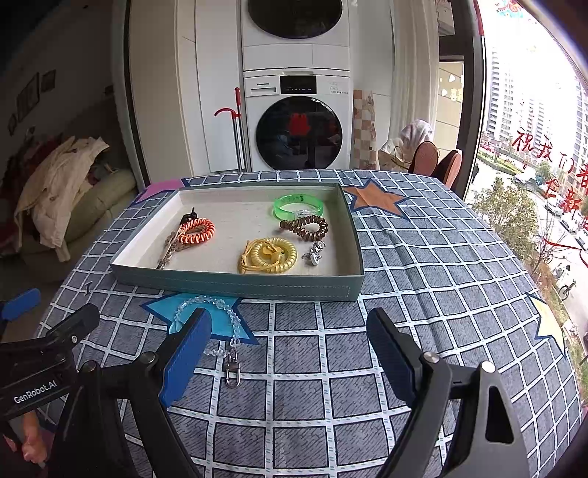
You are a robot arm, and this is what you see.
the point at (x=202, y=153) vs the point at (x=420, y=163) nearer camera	point at (x=420, y=163)
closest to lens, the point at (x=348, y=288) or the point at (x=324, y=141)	point at (x=348, y=288)
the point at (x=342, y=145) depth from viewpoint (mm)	1208
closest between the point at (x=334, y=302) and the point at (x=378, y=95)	point at (x=334, y=302)
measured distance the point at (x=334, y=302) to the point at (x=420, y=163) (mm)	805
